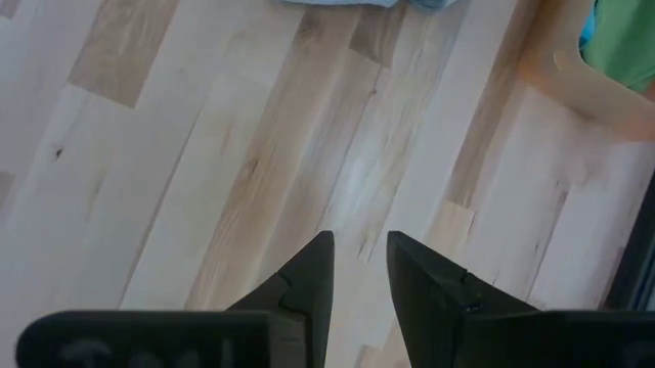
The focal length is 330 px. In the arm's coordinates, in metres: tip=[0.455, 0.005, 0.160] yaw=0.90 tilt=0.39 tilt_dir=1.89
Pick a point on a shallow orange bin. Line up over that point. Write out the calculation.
Shallow orange bin: at (556, 70)
Going straight down, the gripper lands at: (298, 200)
Offset right in the image ~ 0.209 m
Offset up in the image ~ 0.108 m
Image right, in the arm's axes = (cos(yaw), sin(yaw)) = (cos(0.90), sin(0.90)) = (0.622, 0.783)
Image up, in the arm's axes = (-sin(yaw), cos(yaw)) = (-0.783, 0.622)
Move = offset right * image right + offset up * image up = 0.209 * (0.622, 0.783) + 0.108 * (-0.783, 0.622) = (0.045, 0.231) m
New position = tip + move = (0.455, 0.005) + (0.045, 0.231) = (0.500, 0.236) m
Distance to move = sqrt(0.045**2 + 0.231**2) = 0.235 m
Lined up to begin with (within 0.02 m)? 0.235 >= 0.02, so no
